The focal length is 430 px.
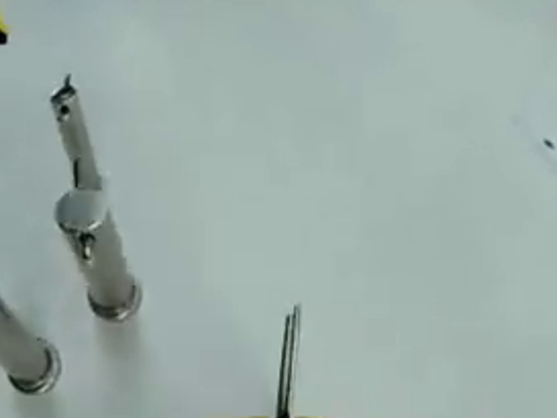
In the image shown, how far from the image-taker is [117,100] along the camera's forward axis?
0.271m

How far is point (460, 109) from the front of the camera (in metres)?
0.320

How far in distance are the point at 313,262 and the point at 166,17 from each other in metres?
0.269

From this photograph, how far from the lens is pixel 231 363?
0.175 metres

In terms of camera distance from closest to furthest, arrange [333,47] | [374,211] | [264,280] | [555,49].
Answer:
[264,280]
[374,211]
[333,47]
[555,49]

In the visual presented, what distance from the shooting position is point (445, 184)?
0.261 metres

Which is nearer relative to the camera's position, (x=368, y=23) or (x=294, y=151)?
(x=294, y=151)

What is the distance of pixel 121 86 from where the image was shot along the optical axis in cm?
28.2

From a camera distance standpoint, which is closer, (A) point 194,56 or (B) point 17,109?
(B) point 17,109

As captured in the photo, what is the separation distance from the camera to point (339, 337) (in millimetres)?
189

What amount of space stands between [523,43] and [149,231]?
487 millimetres

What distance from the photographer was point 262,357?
178mm

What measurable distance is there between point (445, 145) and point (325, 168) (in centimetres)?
9.7

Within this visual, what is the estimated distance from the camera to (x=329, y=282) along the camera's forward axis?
0.678ft

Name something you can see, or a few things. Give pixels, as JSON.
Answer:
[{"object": "loose cotter pin", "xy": [288, 366]}]

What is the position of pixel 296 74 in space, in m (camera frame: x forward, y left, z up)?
(0.313, -0.014, 0.101)

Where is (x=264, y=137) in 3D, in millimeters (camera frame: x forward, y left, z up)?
(265, 9, 44)

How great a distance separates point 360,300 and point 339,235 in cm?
3.8
